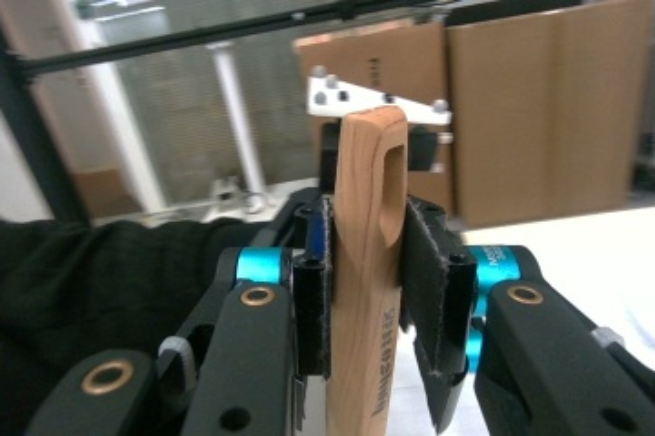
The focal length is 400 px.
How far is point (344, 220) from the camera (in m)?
0.098
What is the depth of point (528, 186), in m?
1.707
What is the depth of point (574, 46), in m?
1.491
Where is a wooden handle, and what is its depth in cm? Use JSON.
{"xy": [370, 191], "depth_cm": 9.3}
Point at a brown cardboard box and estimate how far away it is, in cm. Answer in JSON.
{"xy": [548, 68], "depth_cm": 152.0}
